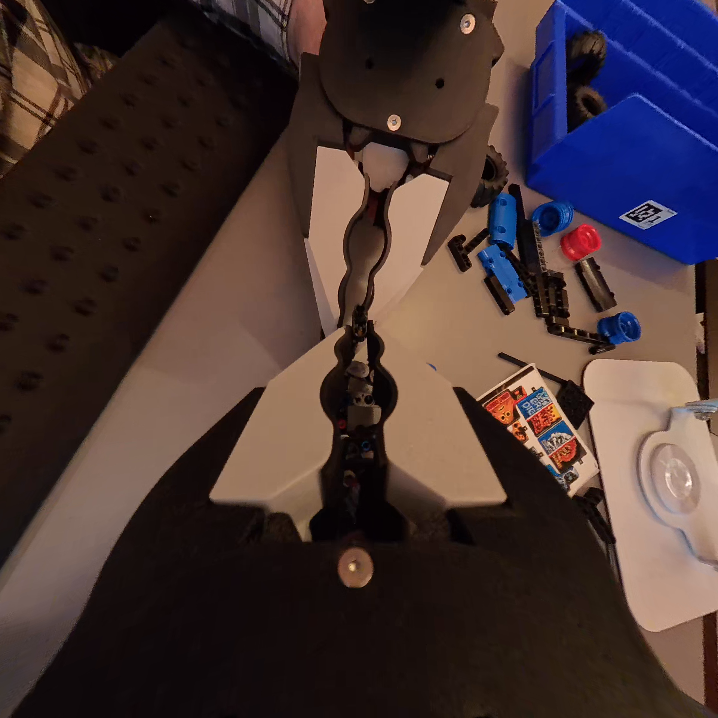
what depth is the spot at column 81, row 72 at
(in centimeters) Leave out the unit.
25.8

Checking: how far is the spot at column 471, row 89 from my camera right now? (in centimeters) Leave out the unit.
12.7

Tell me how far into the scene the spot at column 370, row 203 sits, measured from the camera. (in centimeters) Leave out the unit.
20.7

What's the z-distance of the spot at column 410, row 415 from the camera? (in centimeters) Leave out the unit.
8.5

